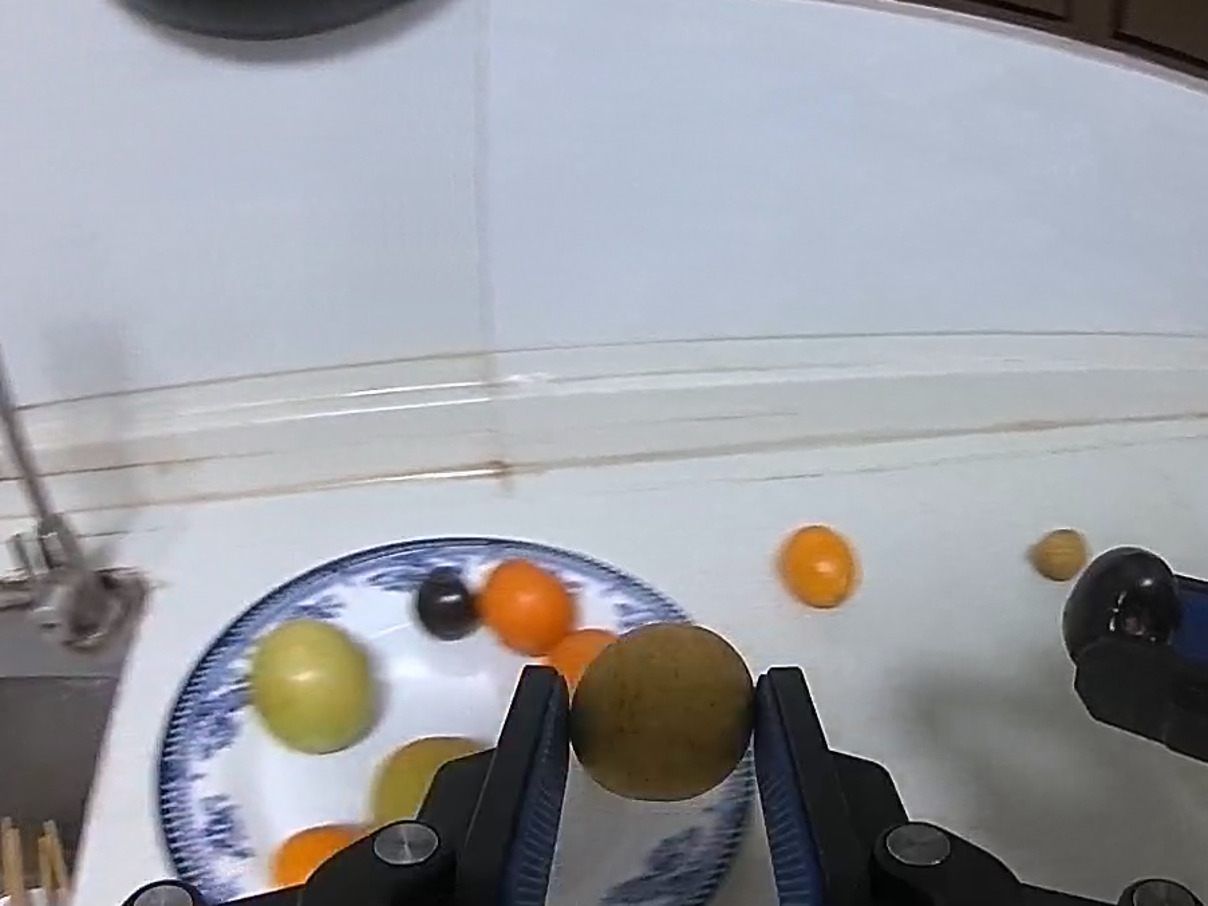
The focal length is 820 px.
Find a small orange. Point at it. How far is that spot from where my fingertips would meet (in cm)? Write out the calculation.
Where the fingertips would meet: pixel (658, 696), depth ≈ 13.1 cm
Small orange: pixel (524, 602), depth ≈ 30.4 cm
Ahead = object depth − fingertip depth = 30.4 − 13.1 = 17.3 cm
Right of the fingertips ≈ -5.1 cm
Down from the fingertips ≈ 1.1 cm
Straight-line distance = √(ahead² + right² + down²) = √(17.3² + (-5.1)² + 1.1²) = 18.1 cm
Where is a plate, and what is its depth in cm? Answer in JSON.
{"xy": [636, 869], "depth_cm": 24.1}
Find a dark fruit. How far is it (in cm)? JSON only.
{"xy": [442, 597], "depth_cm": 31.8}
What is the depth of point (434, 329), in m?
0.394
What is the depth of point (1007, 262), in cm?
44.7
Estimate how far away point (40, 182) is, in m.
0.293
